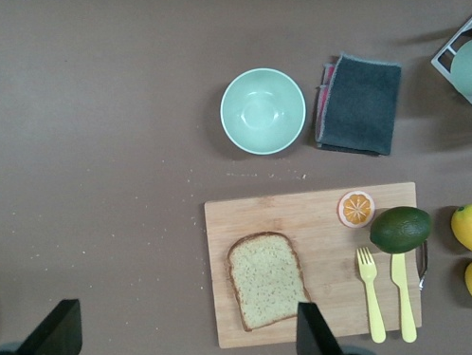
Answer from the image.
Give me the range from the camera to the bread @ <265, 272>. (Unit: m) Around 0.574 metres.
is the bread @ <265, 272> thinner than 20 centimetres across yes
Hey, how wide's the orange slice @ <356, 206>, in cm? Looks like 5.7 centimetres.
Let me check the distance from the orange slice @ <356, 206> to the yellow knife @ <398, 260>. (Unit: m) 0.110 metres or so.
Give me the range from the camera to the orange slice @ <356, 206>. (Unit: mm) Maybe 563 millimetres.
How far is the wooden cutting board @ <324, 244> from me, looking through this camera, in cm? Its depth is about 57.1 centimetres.
